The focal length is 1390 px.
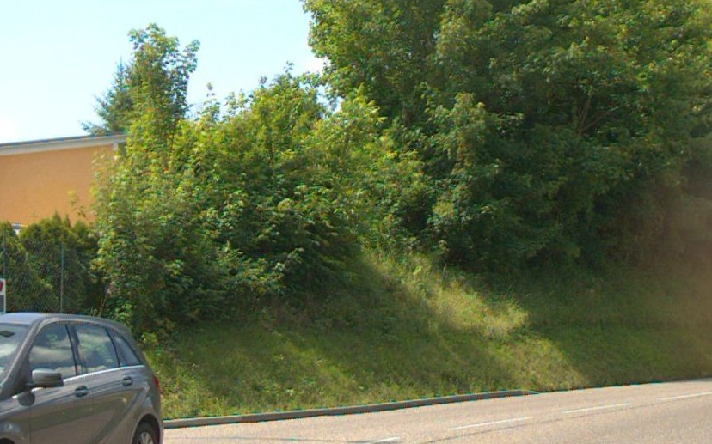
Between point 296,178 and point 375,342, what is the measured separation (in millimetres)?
3698

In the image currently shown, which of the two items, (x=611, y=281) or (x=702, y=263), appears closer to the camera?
(x=611, y=281)

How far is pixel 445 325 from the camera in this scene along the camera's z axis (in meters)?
32.7

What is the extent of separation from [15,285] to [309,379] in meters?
6.57

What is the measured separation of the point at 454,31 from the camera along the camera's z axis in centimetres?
3460

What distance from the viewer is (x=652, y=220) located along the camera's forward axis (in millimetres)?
47884

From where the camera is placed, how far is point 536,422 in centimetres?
2048

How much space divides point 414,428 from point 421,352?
11.3 metres

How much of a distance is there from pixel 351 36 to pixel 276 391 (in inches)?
673

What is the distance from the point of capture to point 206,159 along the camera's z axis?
29.8 m

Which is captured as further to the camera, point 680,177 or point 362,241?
point 680,177

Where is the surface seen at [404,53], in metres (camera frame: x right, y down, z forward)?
(1.25, -4.25, 37.57)

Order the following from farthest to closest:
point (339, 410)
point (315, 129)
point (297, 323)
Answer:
point (315, 129) > point (297, 323) > point (339, 410)

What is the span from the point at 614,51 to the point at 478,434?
933 inches

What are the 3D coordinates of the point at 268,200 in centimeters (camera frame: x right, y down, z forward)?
(-171, -41, 2744)

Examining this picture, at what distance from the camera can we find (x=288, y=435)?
1795 cm

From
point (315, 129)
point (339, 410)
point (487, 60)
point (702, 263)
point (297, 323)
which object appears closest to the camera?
point (339, 410)

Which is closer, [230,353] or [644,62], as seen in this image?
[230,353]

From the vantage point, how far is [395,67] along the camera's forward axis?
1510 inches

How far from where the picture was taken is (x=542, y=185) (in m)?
37.3

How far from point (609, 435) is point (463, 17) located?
18.0m

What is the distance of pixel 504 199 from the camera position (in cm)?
3546

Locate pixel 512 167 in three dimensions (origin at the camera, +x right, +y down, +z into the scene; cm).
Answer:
(429, -140, 3936)
